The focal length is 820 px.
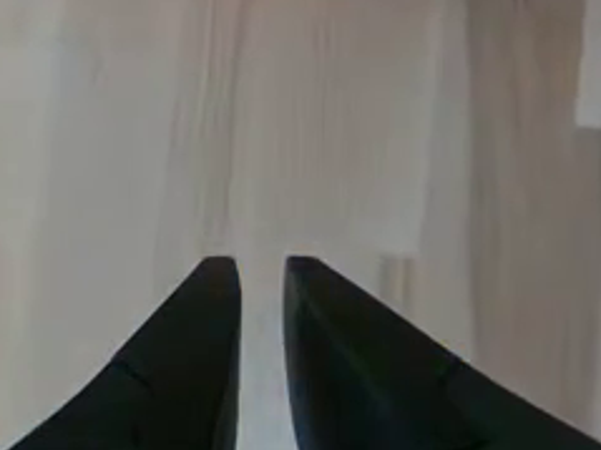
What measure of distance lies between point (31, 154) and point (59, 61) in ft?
0.12

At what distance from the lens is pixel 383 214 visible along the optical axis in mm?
277

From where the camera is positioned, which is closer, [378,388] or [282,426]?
[378,388]

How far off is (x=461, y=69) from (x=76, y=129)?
135mm

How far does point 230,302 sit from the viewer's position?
9.0cm

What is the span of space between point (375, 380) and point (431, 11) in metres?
0.22

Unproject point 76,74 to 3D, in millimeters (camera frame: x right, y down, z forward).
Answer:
(-82, -55, 287)

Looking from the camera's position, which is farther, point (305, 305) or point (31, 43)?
point (31, 43)

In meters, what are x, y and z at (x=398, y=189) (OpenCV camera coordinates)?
(0.031, -0.012, 0.277)

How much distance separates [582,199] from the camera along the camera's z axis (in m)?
0.27

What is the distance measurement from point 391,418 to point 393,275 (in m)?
0.21

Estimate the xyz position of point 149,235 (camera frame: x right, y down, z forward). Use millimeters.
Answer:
(-54, 3, 284)

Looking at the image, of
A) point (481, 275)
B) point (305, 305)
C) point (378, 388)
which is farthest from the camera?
point (481, 275)

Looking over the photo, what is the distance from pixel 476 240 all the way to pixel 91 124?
13.8 centimetres

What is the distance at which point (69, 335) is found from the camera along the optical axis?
0.29 m

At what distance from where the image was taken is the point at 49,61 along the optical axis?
288mm

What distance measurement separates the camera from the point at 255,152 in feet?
0.92

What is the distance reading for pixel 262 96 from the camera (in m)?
0.28

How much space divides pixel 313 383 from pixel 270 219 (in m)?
0.19

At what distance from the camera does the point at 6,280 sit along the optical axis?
288 millimetres

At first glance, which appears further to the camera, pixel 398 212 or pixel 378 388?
pixel 398 212

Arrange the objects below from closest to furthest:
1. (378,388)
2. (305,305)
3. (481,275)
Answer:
1. (378,388)
2. (305,305)
3. (481,275)

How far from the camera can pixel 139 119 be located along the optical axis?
28.5cm
